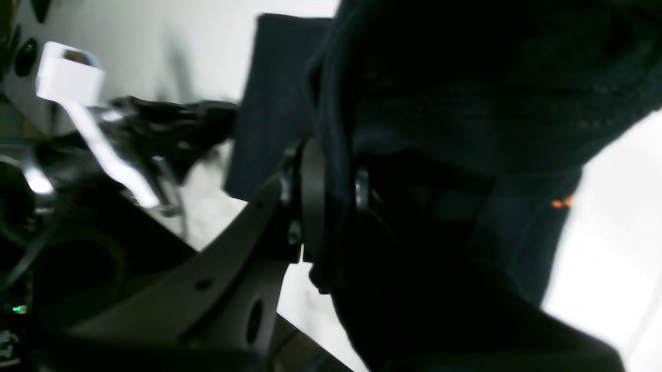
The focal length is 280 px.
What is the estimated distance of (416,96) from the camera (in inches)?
7.50

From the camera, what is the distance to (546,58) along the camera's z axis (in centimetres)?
15.9

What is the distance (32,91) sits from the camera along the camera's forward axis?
626mm

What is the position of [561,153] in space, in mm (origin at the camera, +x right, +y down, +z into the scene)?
(130, -19, 160)

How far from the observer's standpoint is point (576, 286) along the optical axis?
17.0 centimetres

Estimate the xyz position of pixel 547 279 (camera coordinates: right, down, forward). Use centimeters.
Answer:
(13.0, 5.6, 16.8)

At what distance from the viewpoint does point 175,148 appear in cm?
29.0

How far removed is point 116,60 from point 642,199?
0.61 m

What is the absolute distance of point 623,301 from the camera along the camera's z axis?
159 mm

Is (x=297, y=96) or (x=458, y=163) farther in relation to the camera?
(x=297, y=96)

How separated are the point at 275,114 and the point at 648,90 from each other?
24.4 centimetres

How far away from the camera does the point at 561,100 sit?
15.7cm

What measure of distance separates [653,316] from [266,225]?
0.718 ft

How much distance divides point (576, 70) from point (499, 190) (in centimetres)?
7.7

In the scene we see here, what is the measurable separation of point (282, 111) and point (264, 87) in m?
0.03

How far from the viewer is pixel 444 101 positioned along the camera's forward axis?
186 millimetres

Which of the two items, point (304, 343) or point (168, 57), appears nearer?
point (304, 343)

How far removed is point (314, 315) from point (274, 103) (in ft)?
0.66

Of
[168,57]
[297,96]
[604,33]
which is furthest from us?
[168,57]

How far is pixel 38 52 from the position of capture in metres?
0.60

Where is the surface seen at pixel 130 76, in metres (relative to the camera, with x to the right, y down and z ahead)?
(-0.299, -0.163, 0.418)

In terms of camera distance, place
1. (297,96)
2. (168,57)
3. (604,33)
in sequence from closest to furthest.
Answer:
(604,33)
(297,96)
(168,57)

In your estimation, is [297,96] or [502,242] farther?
[297,96]
